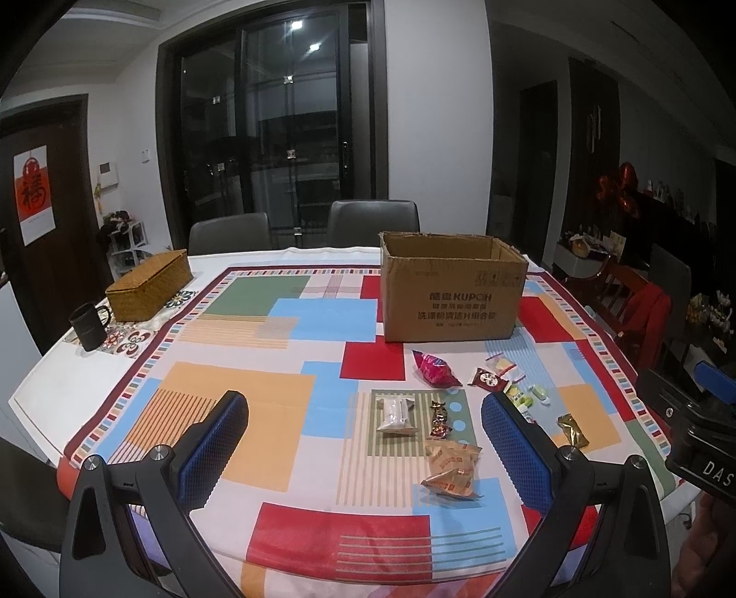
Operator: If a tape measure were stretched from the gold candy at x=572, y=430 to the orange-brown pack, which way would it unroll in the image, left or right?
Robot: left
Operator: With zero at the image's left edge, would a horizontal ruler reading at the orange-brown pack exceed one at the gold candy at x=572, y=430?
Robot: no
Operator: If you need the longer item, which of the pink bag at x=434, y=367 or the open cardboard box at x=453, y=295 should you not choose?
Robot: the pink bag
